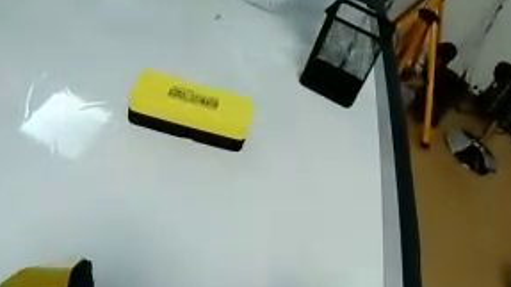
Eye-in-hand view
The eraser is roughly 4.6 centimeters across.
The distance between the lens and the eraser is 31.2 centimeters.
